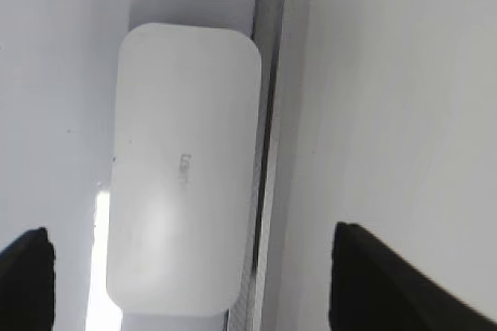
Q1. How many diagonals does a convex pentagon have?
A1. A convex pentagon has five diagonals.

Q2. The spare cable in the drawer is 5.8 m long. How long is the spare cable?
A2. 5.8 m

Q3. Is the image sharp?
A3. No, it's rather soft and grainy.

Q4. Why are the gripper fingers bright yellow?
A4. They aren't yellow; they're dark.

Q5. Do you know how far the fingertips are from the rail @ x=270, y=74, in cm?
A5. 14.3 centimetres

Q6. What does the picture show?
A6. A pale, flat piece with rounded corners lies on a light surface beside a grey strip, with dark gripper fingers at the lower corners.

